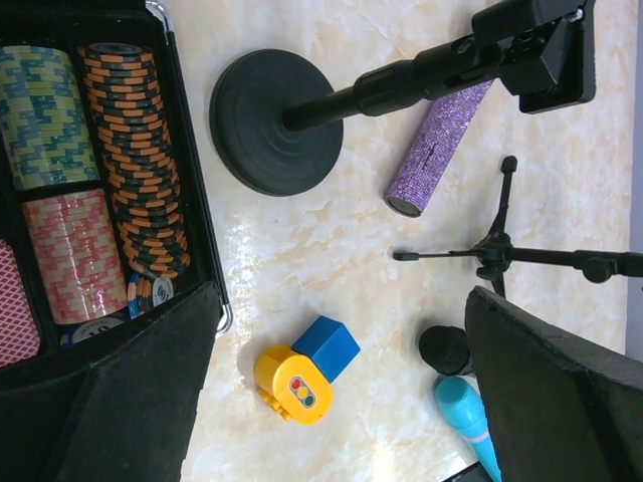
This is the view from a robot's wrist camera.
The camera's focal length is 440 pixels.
[request] How far is the fingertip position from the round-base stand at (279,121)? Roughly is fine. Say it as you would aloud.
[reply] twenty centimetres
[request] How far is the fingertip position from the small orange-and-blue toy at (306,371)? Roughly is fine. Say it as you would aloud.
[reply] twenty centimetres
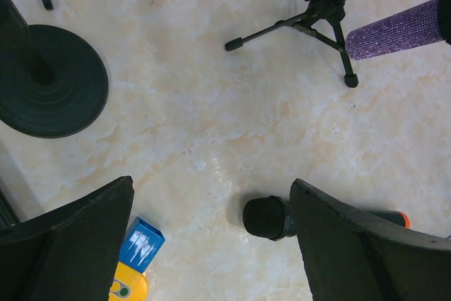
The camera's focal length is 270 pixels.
[request] How far is the fingertip position from the glittery purple microphone at (396,32)? Roughly is fine. Say it as you would aloud.
[reply] twenty-six centimetres
[request] How far is the fingertip position from the black microphone at (264,217)? Roughly is fine. Say it as you would aloud.
[reply] sixteen centimetres
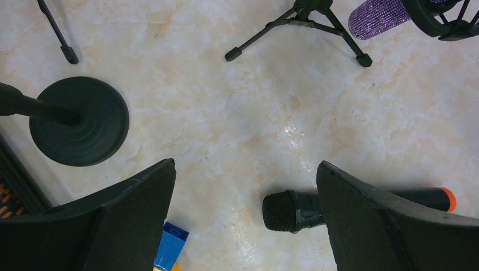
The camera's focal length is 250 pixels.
[request] How far is the fingertip position from the round-base stand at (79,121)? Roughly is fine. Say it as you would aloud.
[reply] twenty-three centimetres
